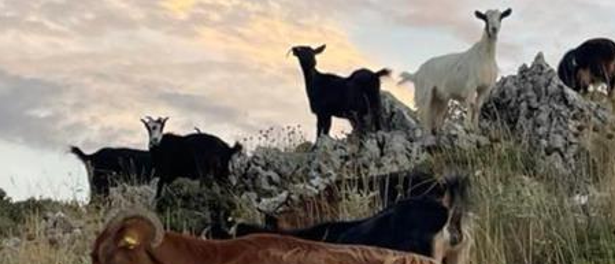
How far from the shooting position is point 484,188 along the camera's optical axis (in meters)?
11.2

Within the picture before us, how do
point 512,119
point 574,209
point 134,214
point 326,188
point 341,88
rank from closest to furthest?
point 134,214, point 574,209, point 326,188, point 512,119, point 341,88

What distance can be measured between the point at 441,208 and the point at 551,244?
1738 millimetres

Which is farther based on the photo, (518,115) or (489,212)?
(518,115)

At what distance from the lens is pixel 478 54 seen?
58.1ft

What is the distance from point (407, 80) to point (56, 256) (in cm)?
869

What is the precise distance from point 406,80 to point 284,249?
12676 mm

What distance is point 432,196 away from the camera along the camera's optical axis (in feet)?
33.3

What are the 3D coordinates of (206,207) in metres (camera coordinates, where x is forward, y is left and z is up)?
(13.58, 1.08, -0.81)

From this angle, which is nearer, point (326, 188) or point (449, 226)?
point (449, 226)

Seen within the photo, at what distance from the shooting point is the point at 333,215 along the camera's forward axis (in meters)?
11.0

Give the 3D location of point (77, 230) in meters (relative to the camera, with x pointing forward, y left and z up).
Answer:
(12.98, 2.34, -1.01)

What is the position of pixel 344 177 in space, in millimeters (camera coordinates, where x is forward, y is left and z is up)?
(11617, -342, -416)

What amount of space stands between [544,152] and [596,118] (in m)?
1.06

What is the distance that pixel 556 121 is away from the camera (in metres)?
13.3

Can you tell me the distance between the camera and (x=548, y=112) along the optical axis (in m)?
13.4

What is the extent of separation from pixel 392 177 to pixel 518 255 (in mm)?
2391

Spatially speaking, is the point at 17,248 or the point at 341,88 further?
the point at 341,88

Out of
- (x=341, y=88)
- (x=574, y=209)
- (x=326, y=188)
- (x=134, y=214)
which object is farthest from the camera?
(x=341, y=88)

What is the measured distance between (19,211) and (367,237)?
11.0 m

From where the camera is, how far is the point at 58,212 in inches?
609

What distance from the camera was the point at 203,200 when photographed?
45.4 ft

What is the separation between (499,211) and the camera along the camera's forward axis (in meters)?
10.3
